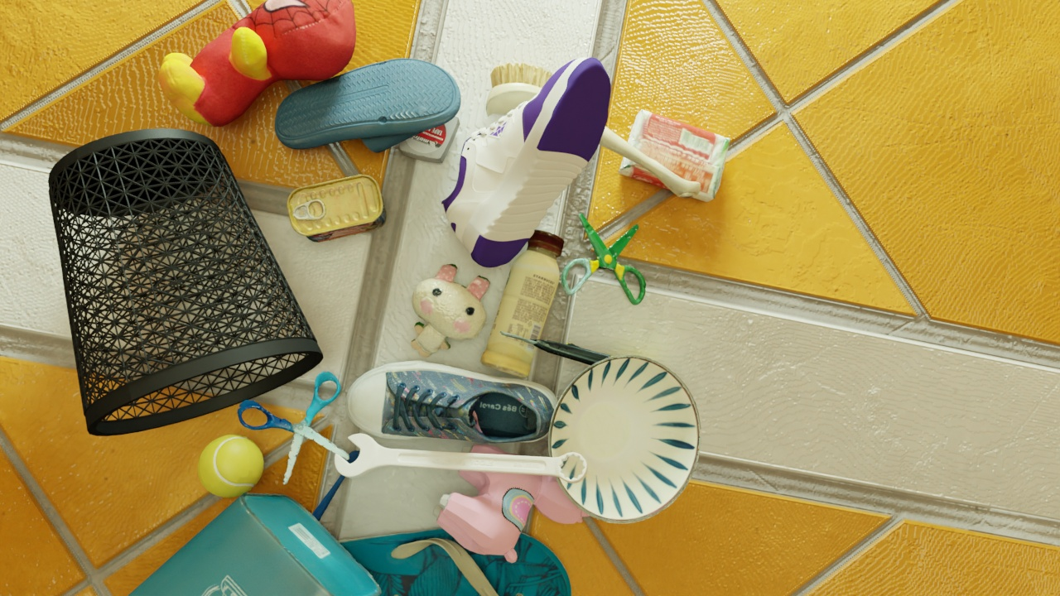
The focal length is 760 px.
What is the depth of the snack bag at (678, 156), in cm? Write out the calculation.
Edges: (627, 140), (723, 171)
True span parallel to the image plane ≈ 11.7 cm
Span in pixels = √((723 - 627)² + (171 - 140)²) = 101 px
Distance = focal length · true span / span in pixels = 760 · 11.7 / 101 = 88.0 cm
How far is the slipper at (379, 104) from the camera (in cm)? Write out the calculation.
Edges: (280, 142), (455, 81)
True span parallel to the image plane ≈ 20.6 cm
Span in pixels = √((455 - 280)² + (142 - 81)²) = 185 px
Distance = focal length · true span / span in pixels = 760 · 20.6 / 185 = 84.6 cm
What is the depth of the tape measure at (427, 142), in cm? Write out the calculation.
Edges: (396, 147), (459, 119)
True span parallel to the image plane ≈ 7.9 cm
Span in pixels = √((459 - 396)² + (147 - 119)²) = 69 px
Distance = focal length · true span / span in pixels = 760 · 7.9 / 69 = 87.0 cm
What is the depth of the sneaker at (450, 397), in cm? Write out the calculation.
Edges: (346, 396), (554, 408)
True span parallel to the image plane ≈ 22.2 cm
Span in pixels = √((554 - 346)² + (408 - 396)²) = 208 px
Distance = focal length · true span / span in pixels = 760 · 22.2 / 208 = 81.1 cm
